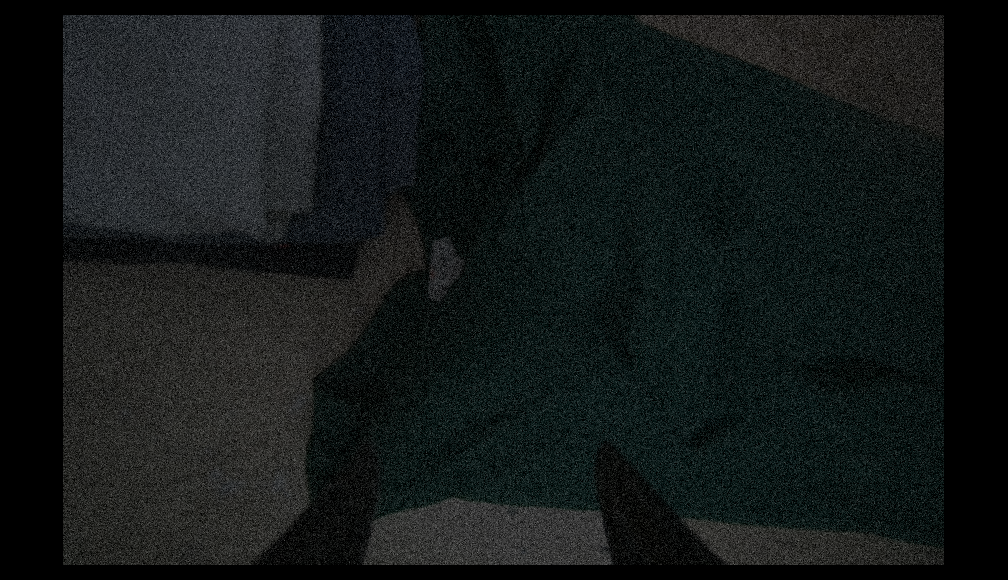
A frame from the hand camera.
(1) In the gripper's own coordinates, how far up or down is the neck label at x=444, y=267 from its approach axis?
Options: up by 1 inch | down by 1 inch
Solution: up by 1 inch
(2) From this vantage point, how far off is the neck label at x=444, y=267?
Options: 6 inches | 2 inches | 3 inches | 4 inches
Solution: 6 inches
